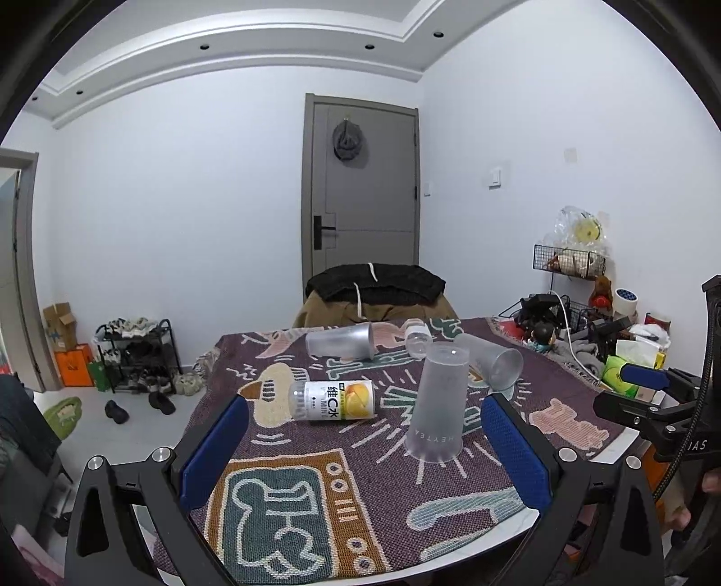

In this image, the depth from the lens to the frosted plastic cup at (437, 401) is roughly 12.3 inches.
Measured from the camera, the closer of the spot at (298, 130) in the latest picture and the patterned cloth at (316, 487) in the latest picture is the patterned cloth at (316, 487) in the latest picture.
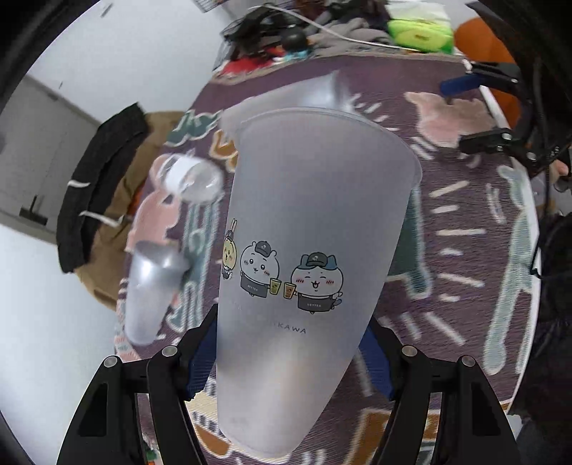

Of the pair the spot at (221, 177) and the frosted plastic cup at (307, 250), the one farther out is the spot at (221, 177).
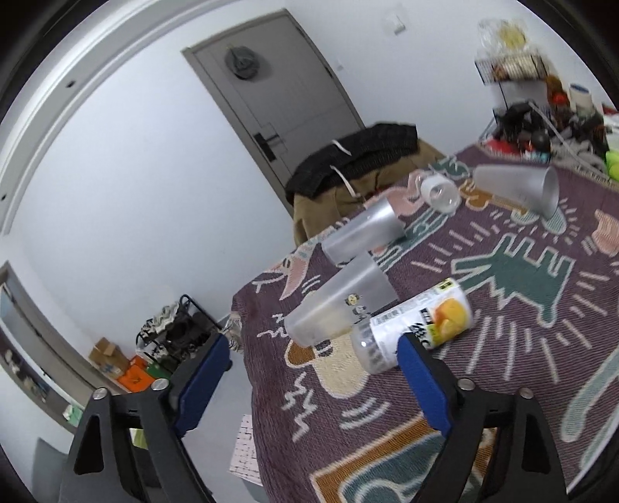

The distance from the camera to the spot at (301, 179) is 28.1 inches.
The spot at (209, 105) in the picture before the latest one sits 15.2 inches from the camera.
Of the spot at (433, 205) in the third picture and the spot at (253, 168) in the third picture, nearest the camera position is the spot at (433, 205) in the third picture.
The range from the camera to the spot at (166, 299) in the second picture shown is 10.8 inches.
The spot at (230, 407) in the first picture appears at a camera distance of 3.7 inches.
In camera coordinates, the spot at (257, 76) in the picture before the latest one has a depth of 14.5 inches.
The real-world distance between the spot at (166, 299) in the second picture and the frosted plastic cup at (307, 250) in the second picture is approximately 11.0 inches.
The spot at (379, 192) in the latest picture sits 28.7 inches from the camera.
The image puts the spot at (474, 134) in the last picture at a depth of 32.4 inches.
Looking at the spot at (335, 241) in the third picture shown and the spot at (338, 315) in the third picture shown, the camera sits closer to the spot at (338, 315) in the third picture shown.
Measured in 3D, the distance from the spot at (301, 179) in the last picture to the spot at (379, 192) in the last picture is 10.1 inches.
